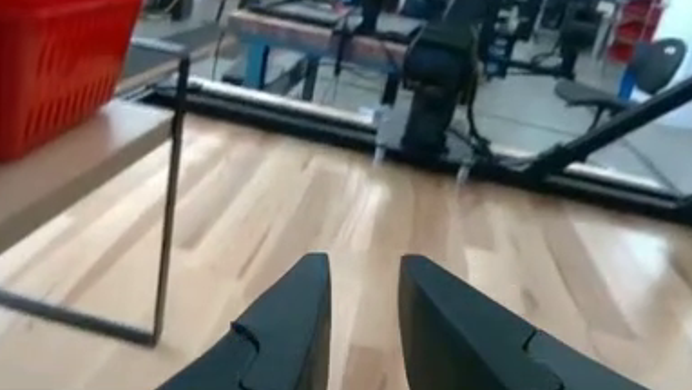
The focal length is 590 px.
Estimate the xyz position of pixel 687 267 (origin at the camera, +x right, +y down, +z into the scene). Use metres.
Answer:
(0.357, 0.076, 0.629)

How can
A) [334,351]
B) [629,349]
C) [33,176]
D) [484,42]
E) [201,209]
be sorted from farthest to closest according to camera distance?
[484,42] → [201,209] → [629,349] → [334,351] → [33,176]

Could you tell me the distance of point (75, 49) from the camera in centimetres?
22.3

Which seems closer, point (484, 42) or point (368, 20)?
point (484, 42)

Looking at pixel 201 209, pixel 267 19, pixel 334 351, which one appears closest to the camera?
pixel 334 351

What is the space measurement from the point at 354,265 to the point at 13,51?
0.34 meters

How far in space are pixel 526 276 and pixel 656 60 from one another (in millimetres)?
3023

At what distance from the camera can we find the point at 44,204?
0.635 feet

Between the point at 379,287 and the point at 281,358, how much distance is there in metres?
0.41

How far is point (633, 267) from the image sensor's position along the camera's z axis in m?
0.60

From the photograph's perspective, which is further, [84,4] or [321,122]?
[321,122]

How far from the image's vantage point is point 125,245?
44.1 centimetres

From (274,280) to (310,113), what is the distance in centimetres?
40.7

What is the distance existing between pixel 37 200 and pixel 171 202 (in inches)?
5.13

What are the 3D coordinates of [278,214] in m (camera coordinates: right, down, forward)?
(-0.064, 0.018, 0.544)

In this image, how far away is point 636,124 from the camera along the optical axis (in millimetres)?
710

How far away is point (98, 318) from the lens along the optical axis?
0.36 meters

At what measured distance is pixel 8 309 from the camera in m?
0.35

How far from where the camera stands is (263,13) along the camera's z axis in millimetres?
1828

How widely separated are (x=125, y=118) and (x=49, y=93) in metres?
0.06

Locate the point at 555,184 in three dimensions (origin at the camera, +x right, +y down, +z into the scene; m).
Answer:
(0.263, -0.014, 0.752)

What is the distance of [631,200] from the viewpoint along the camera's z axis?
75.7 cm
